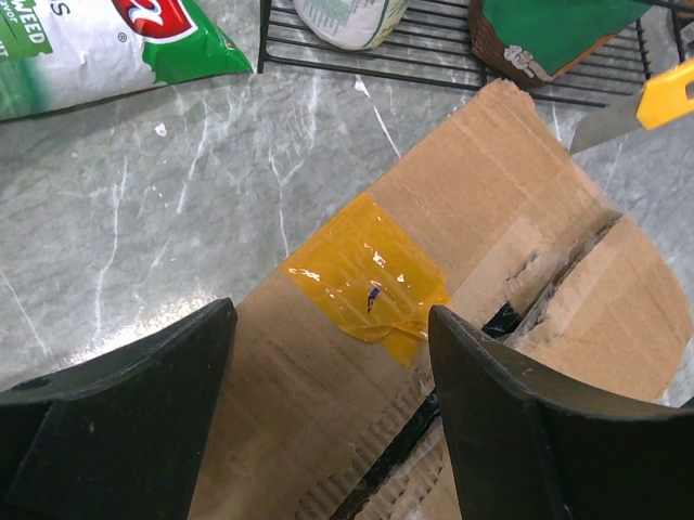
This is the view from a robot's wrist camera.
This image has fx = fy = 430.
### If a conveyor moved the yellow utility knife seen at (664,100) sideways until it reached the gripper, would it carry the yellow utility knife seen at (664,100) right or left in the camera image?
left

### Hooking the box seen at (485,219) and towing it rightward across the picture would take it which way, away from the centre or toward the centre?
away from the centre

